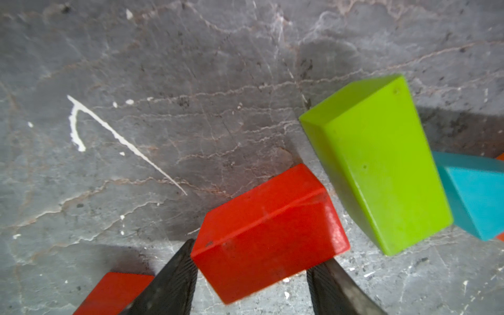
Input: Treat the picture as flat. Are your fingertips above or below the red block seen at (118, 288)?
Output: The fingertips appear above the red block seen at (118, 288) in the picture.
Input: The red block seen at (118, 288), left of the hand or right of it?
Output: My answer: left.
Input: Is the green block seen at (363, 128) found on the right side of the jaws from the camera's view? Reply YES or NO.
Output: YES
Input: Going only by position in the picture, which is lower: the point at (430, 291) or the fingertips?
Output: In the picture, the point at (430, 291) appears lower than the fingertips.
